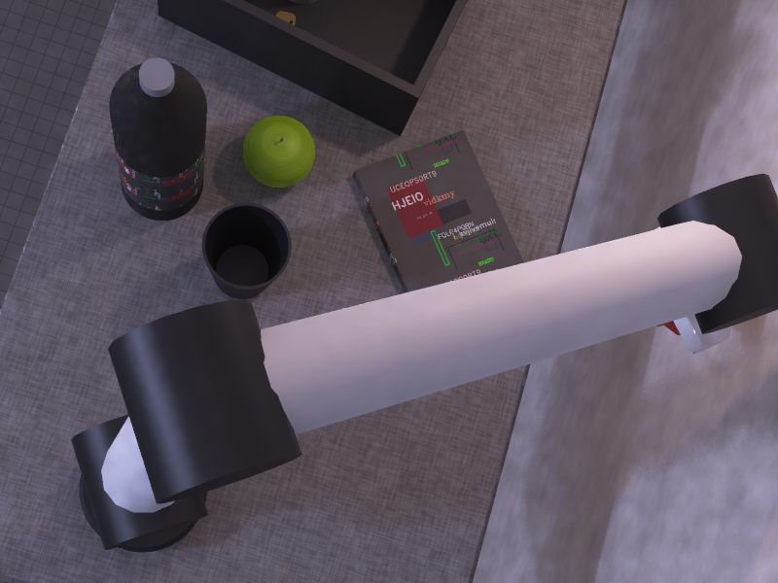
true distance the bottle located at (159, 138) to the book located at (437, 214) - 37 centimetres.
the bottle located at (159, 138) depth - 119 centimetres.
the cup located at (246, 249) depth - 143 centimetres.
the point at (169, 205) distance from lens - 137 centimetres.
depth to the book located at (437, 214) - 146 centimetres.
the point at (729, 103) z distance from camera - 157 centimetres.
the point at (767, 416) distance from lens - 116 centimetres.
